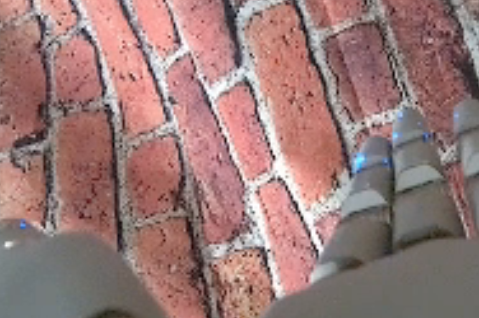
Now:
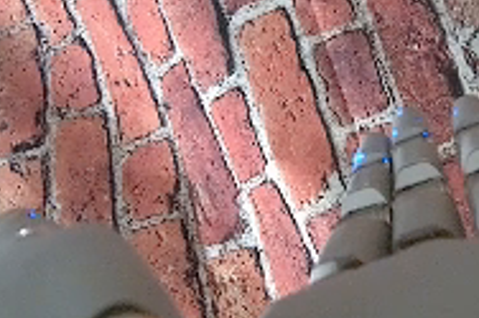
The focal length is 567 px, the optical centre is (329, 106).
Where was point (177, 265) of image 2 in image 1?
[181, 265]
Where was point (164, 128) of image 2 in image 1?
[169, 123]
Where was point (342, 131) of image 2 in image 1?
[353, 127]
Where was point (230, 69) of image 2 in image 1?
[238, 63]
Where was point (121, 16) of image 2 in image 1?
[125, 8]
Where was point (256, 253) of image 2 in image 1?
[263, 252]
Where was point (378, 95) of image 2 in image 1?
[391, 90]
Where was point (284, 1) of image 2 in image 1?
out of view
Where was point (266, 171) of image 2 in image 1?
[274, 168]
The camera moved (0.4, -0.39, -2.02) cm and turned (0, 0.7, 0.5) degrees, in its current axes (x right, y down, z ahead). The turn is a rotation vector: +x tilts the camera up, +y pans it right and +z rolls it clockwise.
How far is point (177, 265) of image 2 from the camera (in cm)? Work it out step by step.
Match in image 1: (181, 265)
Lens distortion: small, but non-square pixels can throw off triangulation
Depth ≈ 58.8 cm
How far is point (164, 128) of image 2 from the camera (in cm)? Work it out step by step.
Match in image 1: (169, 123)
Lens distortion: small
With the camera's turn undone = (169, 123) rotated by (0, -0.7, -0.5) degrees = (162, 124)
Disparity in y = 124 - 128 = -4 px, too small to triangulate
Depth ≈ 65.6 cm
